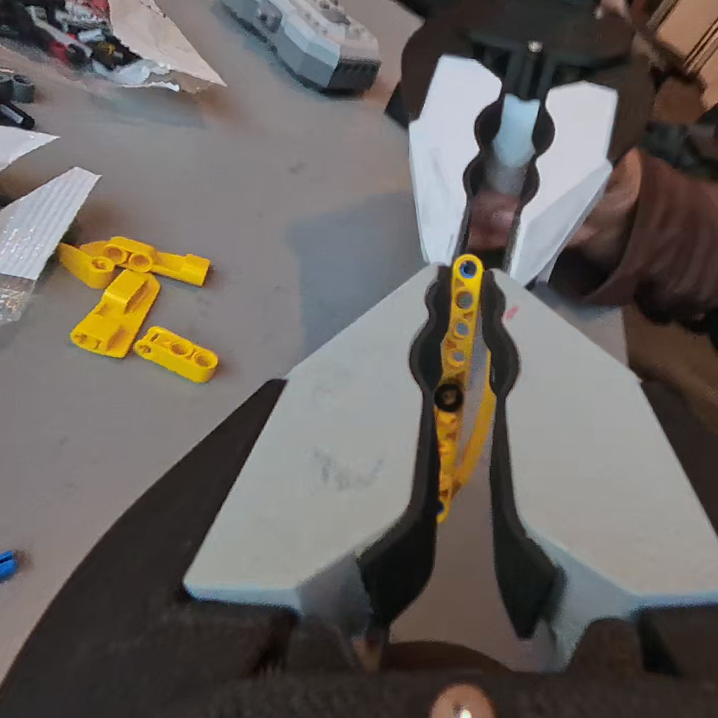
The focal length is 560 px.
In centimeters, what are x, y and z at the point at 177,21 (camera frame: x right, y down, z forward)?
(-9.9, -19.6, 34.0)

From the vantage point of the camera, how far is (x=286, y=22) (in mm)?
336

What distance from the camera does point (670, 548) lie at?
6.4cm

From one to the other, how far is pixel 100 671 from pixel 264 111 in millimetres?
302

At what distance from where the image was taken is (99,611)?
0.071 metres

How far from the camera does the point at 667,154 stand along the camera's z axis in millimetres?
900

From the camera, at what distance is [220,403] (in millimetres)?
193

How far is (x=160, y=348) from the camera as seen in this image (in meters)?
0.188

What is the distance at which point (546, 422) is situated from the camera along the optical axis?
8.4 centimetres

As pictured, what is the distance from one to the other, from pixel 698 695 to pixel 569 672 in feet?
0.040

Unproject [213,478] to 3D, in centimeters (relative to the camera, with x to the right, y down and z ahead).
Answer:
(-1.8, 1.6, 8.4)

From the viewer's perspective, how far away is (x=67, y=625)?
2.75 inches

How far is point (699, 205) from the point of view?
0.314m

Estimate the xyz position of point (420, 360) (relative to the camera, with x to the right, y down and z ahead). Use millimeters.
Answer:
(12, 0, 103)
